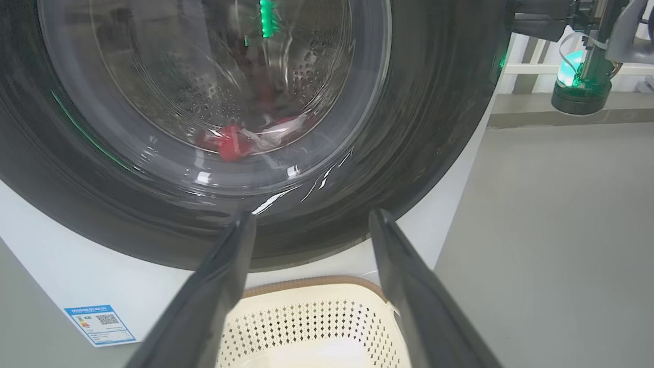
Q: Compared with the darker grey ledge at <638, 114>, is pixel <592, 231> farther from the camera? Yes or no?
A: no
